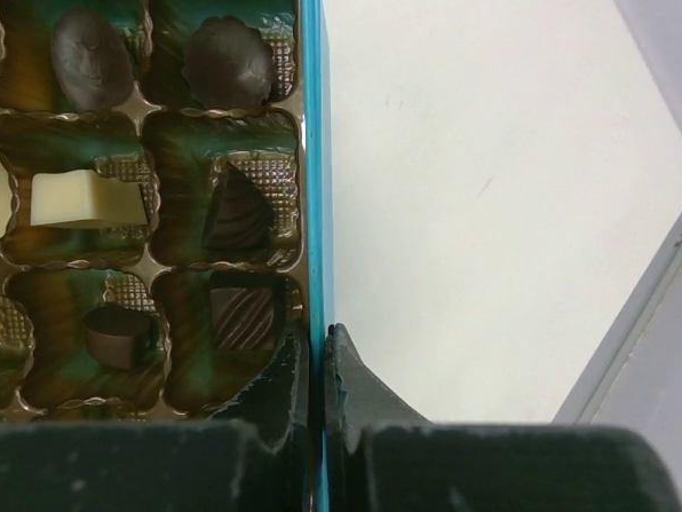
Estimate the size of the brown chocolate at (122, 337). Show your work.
Real span: about 2.2 cm
Opposite edges: (85, 328), (148, 344)
Span in the image = sqrt((148 - 85)^2 + (344 - 328)^2) = 65 px
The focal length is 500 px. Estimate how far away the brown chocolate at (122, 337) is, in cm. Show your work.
Depth = focal length * real span / span in the image = 500 * 2.2 / 65 = 16.9 cm
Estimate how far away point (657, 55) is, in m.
0.465
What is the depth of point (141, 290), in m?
0.170
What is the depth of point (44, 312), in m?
0.169
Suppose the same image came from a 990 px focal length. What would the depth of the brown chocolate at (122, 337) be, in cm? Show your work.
Depth = focal length * real span / span in the image = 990 * 2.2 / 65 = 33.5 cm
